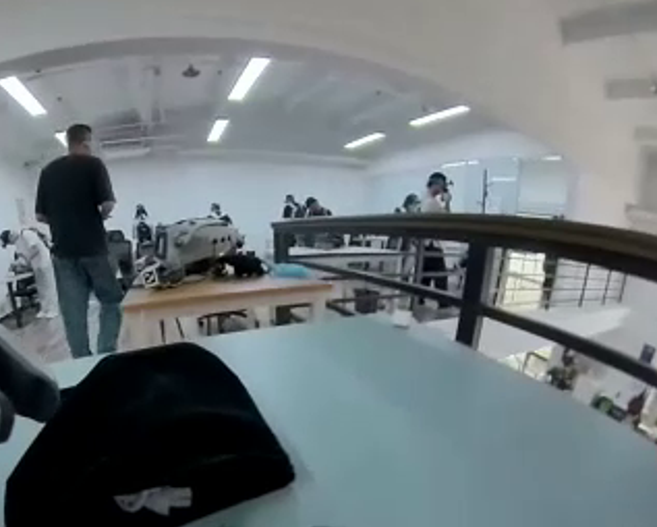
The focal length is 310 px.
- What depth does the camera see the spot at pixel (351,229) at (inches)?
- ~55.4 inches.
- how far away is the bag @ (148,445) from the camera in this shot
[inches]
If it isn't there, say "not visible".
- ~7.6 inches.
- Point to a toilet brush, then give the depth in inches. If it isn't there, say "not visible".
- not visible
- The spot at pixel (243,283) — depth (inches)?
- ~51.1 inches.
